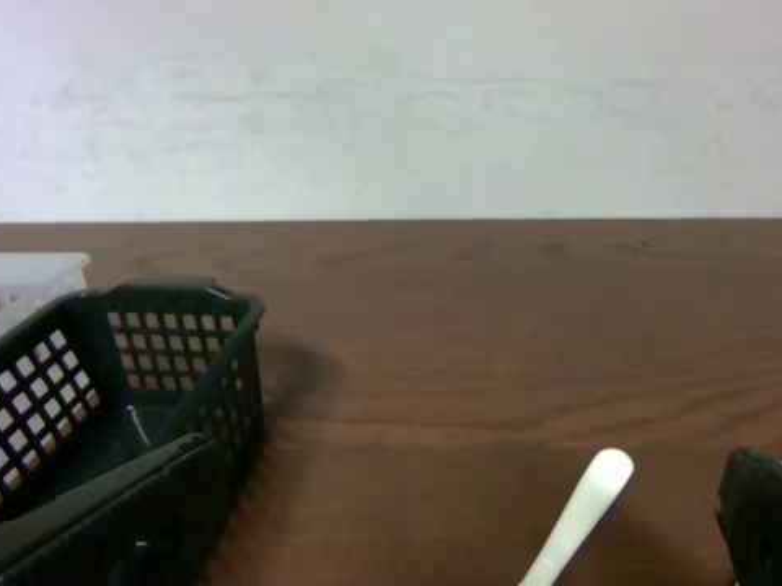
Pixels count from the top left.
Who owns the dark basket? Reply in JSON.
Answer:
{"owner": null, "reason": "can't tell from the photo"}
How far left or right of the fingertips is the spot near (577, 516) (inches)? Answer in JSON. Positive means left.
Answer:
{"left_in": -2.3}
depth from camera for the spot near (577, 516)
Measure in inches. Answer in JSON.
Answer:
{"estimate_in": 11.0}
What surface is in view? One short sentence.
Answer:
It is a brown wood-grain surface.
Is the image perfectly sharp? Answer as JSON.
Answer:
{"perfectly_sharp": false, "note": "somewhat soft and blurry"}
